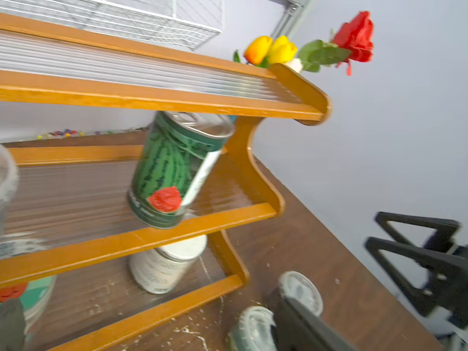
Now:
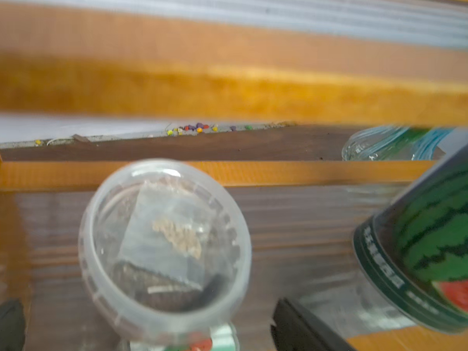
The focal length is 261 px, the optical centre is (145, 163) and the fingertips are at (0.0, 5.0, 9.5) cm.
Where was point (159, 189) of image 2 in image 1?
out of view
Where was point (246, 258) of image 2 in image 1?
[9, 178]
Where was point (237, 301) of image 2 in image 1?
out of view
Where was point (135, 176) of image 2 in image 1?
out of view
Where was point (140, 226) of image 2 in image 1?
out of view
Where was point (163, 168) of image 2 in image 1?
out of view
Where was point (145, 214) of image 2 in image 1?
out of view
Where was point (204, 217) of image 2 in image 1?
out of view
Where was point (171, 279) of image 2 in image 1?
out of view
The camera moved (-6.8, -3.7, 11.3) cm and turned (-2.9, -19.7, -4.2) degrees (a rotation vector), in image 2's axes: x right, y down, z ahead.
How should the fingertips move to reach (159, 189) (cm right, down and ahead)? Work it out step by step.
Same point in image 1: out of view, so can't triangulate
Depth by eye ≈ 11.8 cm
Right of the camera = (x − centre x) × depth ÷ focal length = (159 − 145) × 11.8 ÷ 261 = 0.6 cm
Down from the camera = (y − centre y) × depth ÷ focal length = (189 − 163) × 11.8 ÷ 261 = 1.2 cm
Offset = (right, down, depth) − fingertips = (0.6, 1.2, 11.8) − (0.0, 5.0, 9.5) = (0.6, -3.8, 2.3) cm
Between the fingers? no
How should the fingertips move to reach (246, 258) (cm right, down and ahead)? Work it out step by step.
Same point in image 1: (9, 178)
Lens distortion: small
With the camera's turn undone = (9, 178) rotated by (2.9, 19.7, 4.2) degrees = (109, 158)
Parallax in x = 109 − 246 = -137 px
Pixels from centre = 109 − 145 = -36 px
Depth = (focal length × move right − pixels from centre × move ahead) ÷ parallax = (261 × (-6.8) − (-36) × 11.3) ÷ (-137) = (-1774.8 − (-406.8)) ÷ (-137) = -1368 ÷ (-137) = 10.0 cm
Right of the camera ≈ 3.8 cm
Down from the camera ≈ 3.4 cm
Offset = (right, down, depth) − fingertips = (3.8, 3.4, 10.0) − (0.0, 5.0, 9.5) = (3.8, -1.6, 0.5) cm
Between the fingers? maybe
